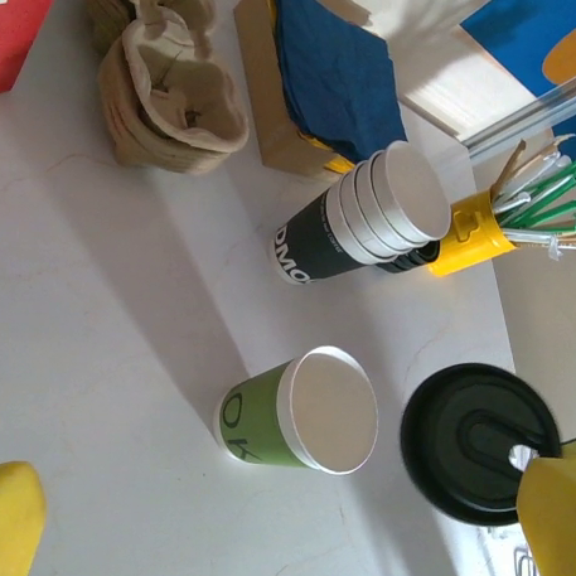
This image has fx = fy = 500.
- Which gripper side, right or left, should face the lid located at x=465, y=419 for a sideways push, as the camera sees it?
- Right.
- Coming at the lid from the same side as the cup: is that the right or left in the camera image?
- Left.
